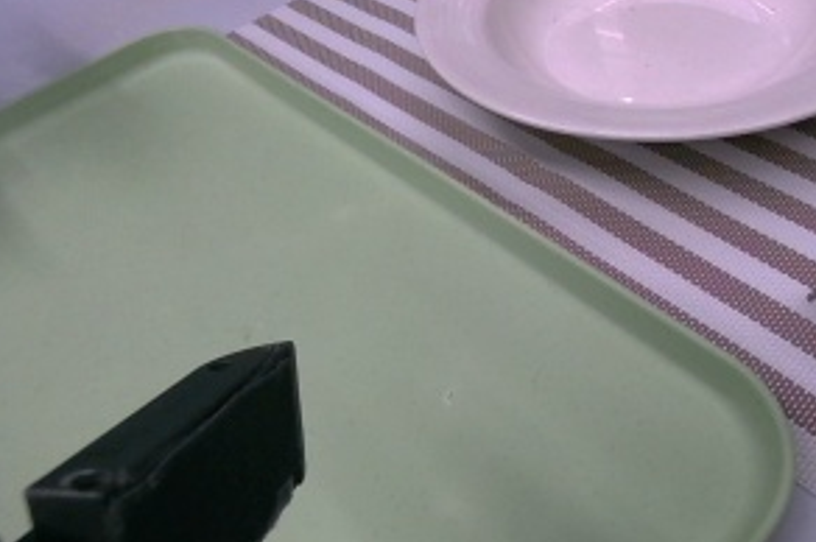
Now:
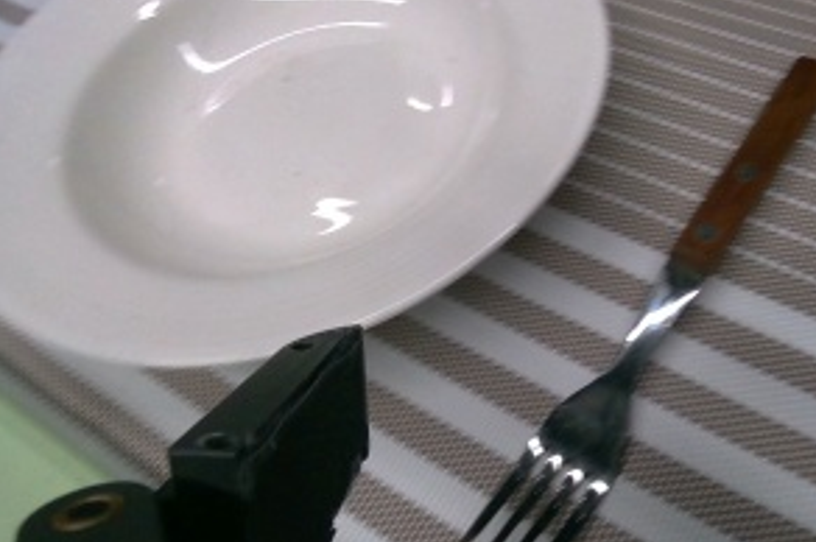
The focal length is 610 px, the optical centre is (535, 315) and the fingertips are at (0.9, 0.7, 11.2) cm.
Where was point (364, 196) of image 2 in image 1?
[699, 86]
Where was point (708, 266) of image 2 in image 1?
out of view
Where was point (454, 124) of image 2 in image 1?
[774, 57]
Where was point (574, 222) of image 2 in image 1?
out of view
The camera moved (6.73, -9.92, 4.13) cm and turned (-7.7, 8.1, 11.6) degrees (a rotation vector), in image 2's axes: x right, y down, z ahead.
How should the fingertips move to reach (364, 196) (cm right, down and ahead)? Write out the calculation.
Same point in image 1: (699, 86)
Lens distortion: small
Without the rotation = (699, 86) rotated by (7.7, -8.1, -11.6) degrees = (558, -28)
Shift in y = -28 − 196 = -224 px
Pixels from centre = -28 − 315 = -343 px
Depth = (focal length × move down − pixels from centre × move ahead) / shift = (610 × (-9.92) − (-343) × 4.13) / (-224) = (-6051.2 − (-1416.59)) / (-224) = -4634.61 / (-224) = 20.7 cm
Right of the camera = (x − centre x) × depth / focal length = (364 − 535) × 20.7 / 610 = -5.8 cm
Down from the camera = (y − centre y) × depth / focal length = (196 − 315) × 20.7 / 610 = -4.0 cm
From the fingertips = (right, down, depth) − fingertips = (-5.8, -4.0, 20.7) − (0.9, 0.7, 11.2) = (-6.7, -4.7, 9.5) cm
Between the fingers? no
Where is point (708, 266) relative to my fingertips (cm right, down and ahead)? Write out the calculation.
Same point in image 1: out of view, so can't triangulate
Depth by eye ≈ 17.9 cm
Right of the camera = (x − centre x) × depth / focal length = (708 − 535) × 17.9 / 610 = 5.1 cm
Down from the camera = (y − centre y) × depth / focal length = (266 − 315) × 17.9 / 610 = -1.4 cm
From the fingertips = (right, down, depth) − fingertips = (5.1, -1.4, 17.9) − (0.9, 0.7, 11.2) = (4.2, -2.1, 6.7) cm
Between the fingers? no
